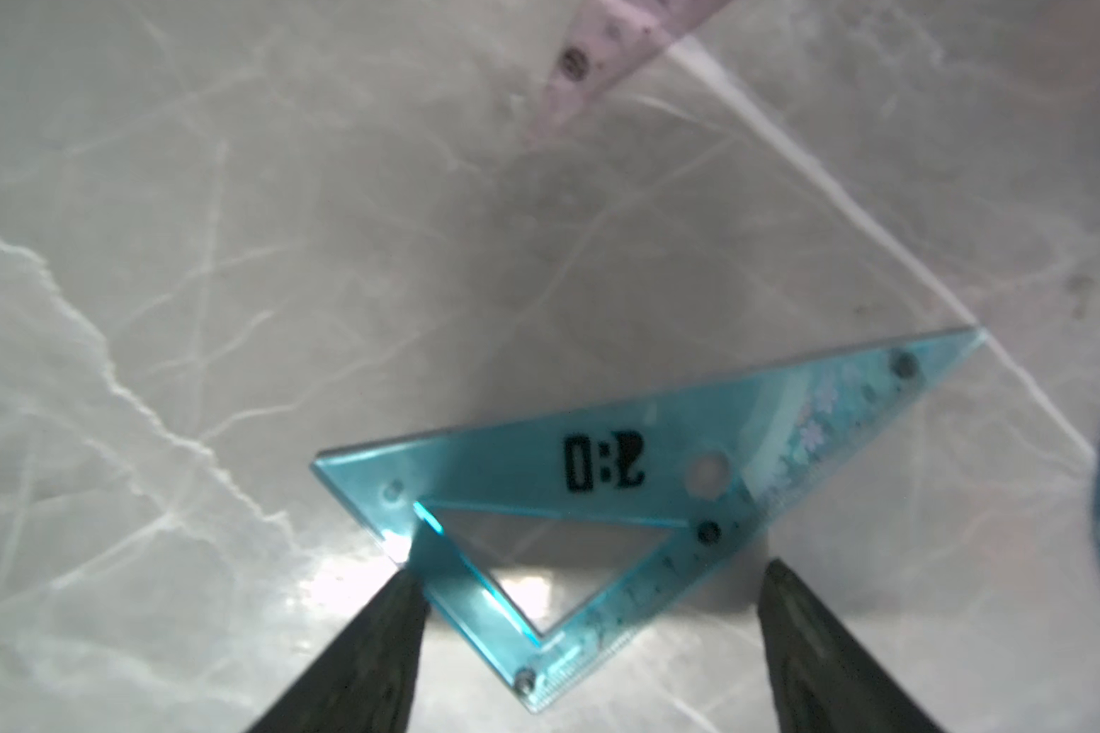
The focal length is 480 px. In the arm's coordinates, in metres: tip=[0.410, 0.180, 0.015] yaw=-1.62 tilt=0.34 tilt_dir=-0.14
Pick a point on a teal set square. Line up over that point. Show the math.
Teal set square: at (617, 477)
Where the gripper would land: (583, 588)
Error right in the picture ≈ 0.007 m
Error up in the picture ≈ 0.022 m
Picture right, in the arm's axes = (cos(yaw), sin(yaw)) = (cos(-1.62), sin(-1.62)) = (-0.049, -0.999)
Picture up, in the arm's axes = (-sin(yaw), cos(yaw)) = (0.999, -0.049)
Move = error right × picture right + error up × picture up = 0.007 × (-0.049, -0.999) + 0.022 × (0.999, -0.049) = (0.022, -0.008) m
New position = tip + move = (0.410, 0.180) + (0.022, -0.008) = (0.432, 0.172) m
Length of the move = √(0.022² + (-0.008)²) = 0.023 m
Lined up to begin with (within 0.02 m)? 0.023 ≥ 0.02, so no
